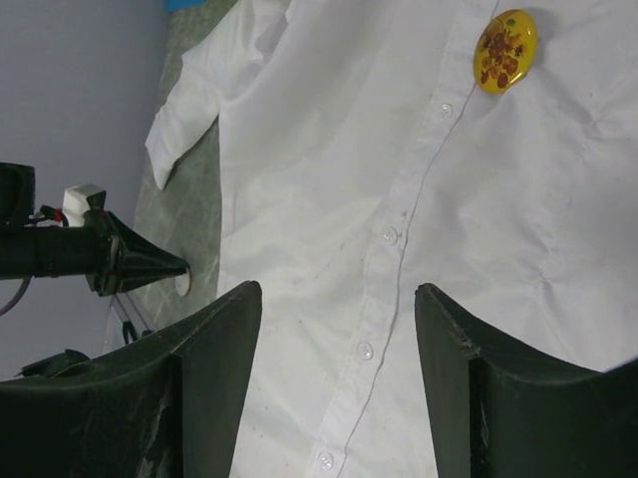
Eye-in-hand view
Euclidean distance to the shirt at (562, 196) from fingertips - 0.137 metres
